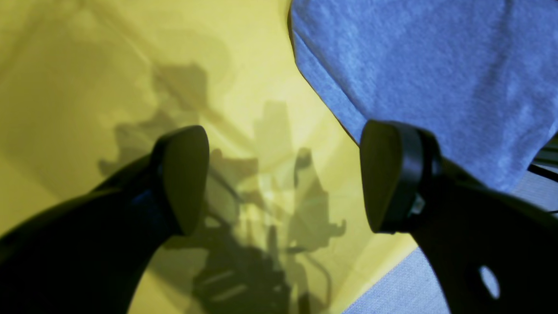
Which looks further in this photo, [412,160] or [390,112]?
[390,112]

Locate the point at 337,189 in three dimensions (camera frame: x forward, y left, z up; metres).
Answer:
(0.251, -0.057, -0.032)

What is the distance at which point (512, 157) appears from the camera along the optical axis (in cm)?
25.1

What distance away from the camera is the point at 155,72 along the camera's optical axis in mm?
228

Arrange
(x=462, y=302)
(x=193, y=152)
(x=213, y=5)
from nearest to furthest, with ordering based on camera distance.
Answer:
(x=462, y=302), (x=193, y=152), (x=213, y=5)

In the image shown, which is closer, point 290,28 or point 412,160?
point 412,160

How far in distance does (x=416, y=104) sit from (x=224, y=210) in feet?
0.677

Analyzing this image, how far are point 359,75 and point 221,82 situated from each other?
0.120 meters

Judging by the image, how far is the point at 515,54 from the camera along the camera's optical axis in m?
0.240

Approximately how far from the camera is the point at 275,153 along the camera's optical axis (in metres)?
0.243

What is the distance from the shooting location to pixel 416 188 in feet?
0.229

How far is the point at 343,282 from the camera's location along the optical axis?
266mm

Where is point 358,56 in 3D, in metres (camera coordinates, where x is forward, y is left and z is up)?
(0.220, -0.068, 0.086)

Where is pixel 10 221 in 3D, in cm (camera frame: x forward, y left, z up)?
(23.6, 23.8, -5.7)

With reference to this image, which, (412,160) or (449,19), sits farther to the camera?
(449,19)

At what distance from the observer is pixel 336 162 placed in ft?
0.810

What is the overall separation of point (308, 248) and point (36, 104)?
0.271 m

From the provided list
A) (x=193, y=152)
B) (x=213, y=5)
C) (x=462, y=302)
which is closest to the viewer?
(x=462, y=302)

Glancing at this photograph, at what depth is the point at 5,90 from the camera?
0.221 m

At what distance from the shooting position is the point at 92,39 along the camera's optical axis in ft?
0.726

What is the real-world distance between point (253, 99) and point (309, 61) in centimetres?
5.9

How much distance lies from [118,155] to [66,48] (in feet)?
0.314

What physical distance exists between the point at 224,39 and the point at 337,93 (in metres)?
0.109
